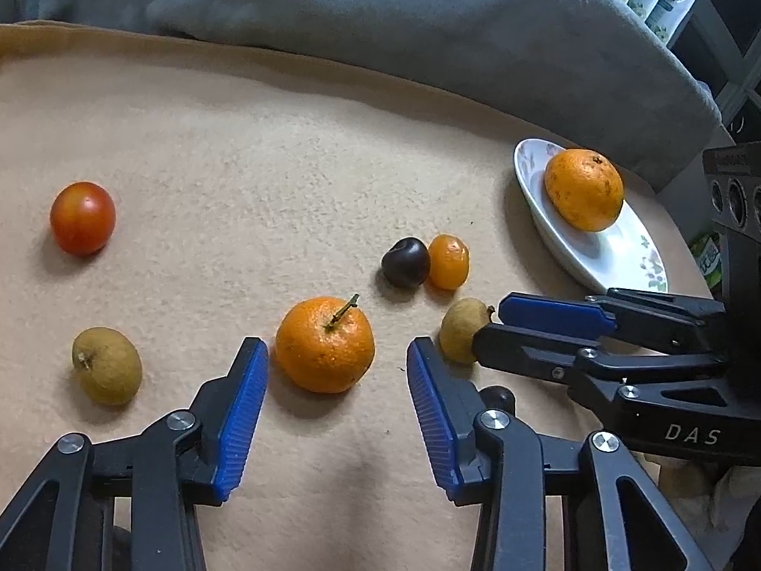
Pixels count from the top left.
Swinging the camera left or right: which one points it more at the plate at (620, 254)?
right
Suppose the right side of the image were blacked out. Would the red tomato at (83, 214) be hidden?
no
